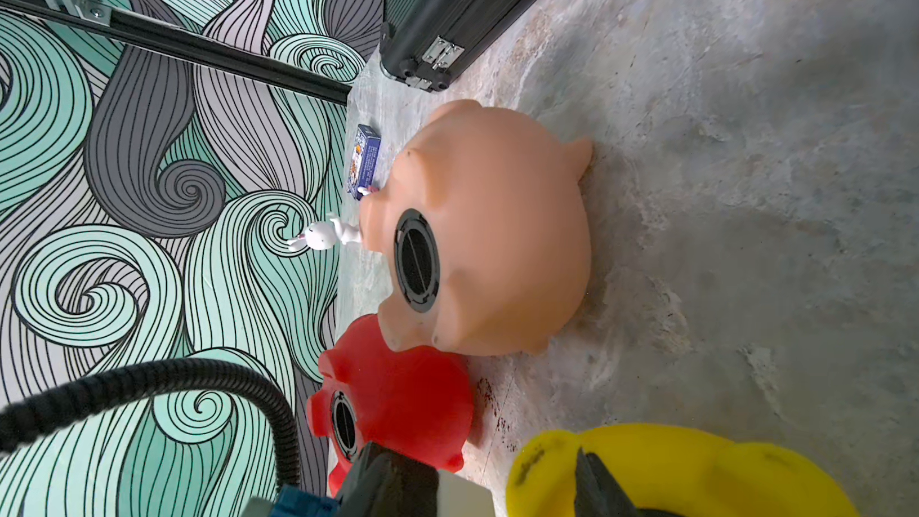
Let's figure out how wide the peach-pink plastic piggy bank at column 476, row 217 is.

4.3 inches

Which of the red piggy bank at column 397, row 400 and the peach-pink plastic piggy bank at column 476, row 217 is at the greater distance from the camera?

The red piggy bank

